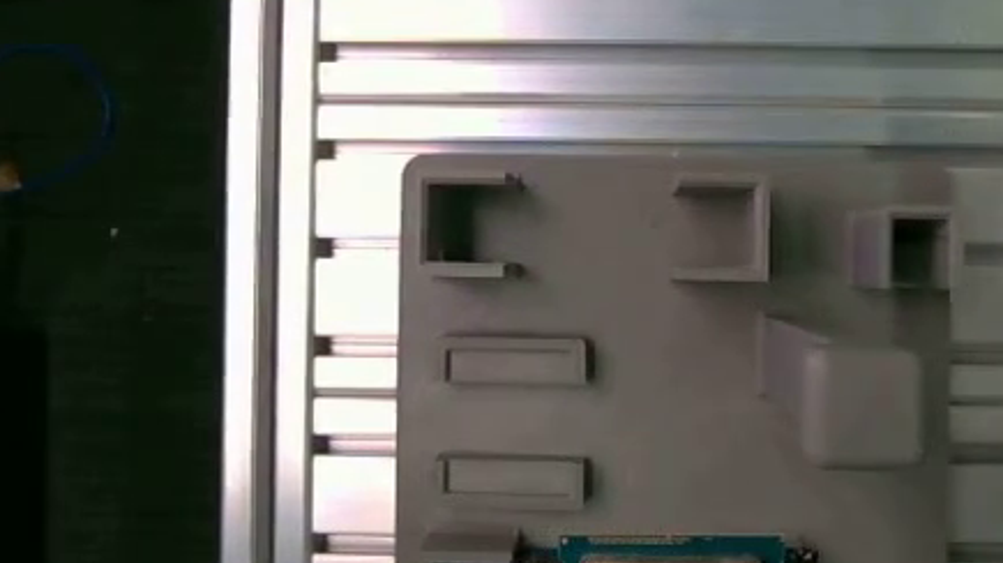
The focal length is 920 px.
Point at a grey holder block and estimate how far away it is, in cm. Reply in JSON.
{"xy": [851, 400], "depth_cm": 22.0}
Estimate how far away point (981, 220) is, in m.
0.366
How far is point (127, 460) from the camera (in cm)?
121.1
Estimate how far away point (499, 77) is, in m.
0.371
